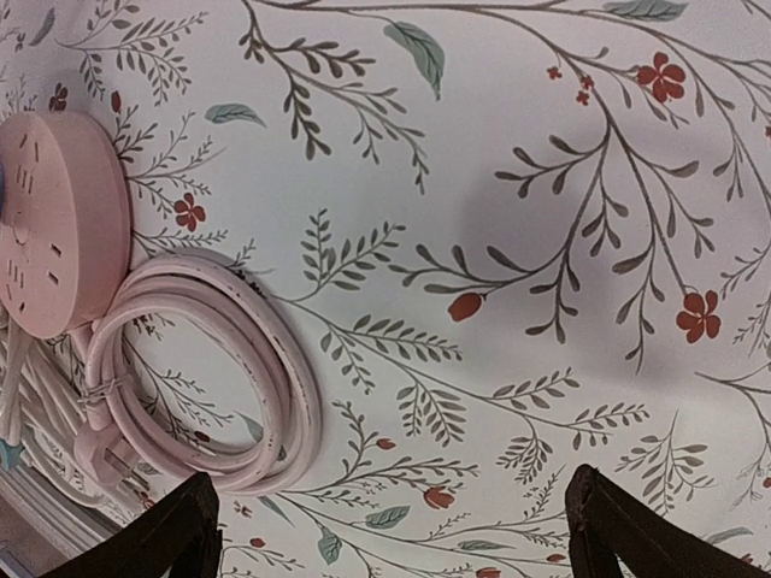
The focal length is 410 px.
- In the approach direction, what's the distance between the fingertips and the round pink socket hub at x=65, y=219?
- approx. 5.4cm
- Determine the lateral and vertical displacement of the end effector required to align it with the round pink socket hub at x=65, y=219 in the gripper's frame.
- 11.8cm left, 6.0cm up
